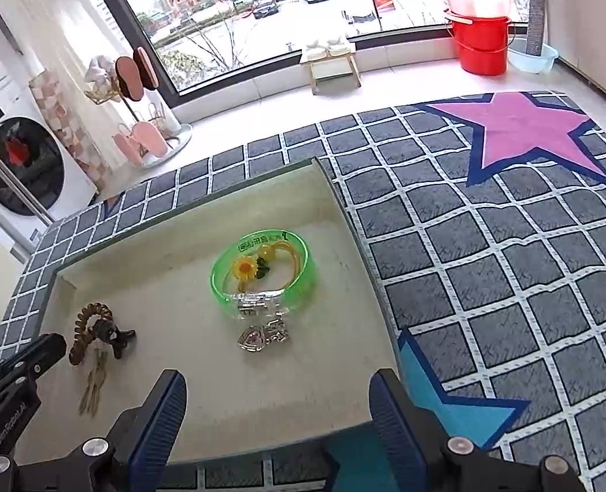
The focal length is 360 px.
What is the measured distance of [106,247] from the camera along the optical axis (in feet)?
0.99

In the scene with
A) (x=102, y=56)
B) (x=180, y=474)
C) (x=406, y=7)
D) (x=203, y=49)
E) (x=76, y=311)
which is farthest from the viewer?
(x=203, y=49)

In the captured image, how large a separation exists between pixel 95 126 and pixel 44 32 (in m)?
0.66

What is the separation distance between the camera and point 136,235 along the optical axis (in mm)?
300

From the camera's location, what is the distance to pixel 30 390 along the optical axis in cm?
13.6

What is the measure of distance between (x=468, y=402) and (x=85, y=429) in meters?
0.27

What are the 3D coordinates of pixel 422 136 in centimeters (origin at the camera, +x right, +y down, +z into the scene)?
(11.8, -11.0, 32.6)

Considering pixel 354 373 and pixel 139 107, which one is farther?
pixel 139 107

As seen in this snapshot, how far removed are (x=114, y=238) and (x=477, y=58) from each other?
5.862 ft

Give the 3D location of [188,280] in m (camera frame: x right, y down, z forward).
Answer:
(-0.092, 0.027, 0.277)

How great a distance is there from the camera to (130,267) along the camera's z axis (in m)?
0.31

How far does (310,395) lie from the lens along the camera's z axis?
0.19 m

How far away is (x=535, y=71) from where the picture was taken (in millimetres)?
1384

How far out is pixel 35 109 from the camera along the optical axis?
1311 millimetres

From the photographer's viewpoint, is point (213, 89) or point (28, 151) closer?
point (28, 151)

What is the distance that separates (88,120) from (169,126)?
0.46m

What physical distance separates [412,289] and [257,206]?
146mm

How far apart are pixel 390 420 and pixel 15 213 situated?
165.1 centimetres

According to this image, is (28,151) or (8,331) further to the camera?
(28,151)

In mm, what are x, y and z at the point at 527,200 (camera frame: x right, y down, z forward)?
(179, -41, 242)

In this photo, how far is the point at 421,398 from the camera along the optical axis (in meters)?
0.17

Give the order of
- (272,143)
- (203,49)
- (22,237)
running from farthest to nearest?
(203,49), (22,237), (272,143)

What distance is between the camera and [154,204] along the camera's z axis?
0.38m
